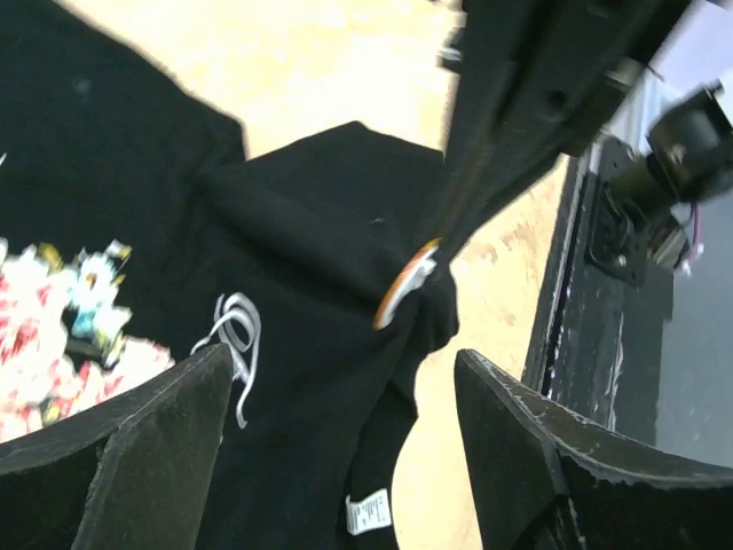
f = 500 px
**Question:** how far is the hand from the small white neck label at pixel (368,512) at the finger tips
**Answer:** About 8.4in

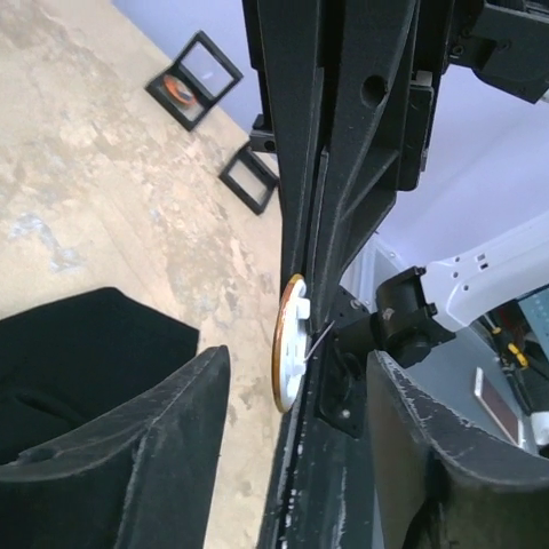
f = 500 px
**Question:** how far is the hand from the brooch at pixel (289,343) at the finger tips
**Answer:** About 0.2in

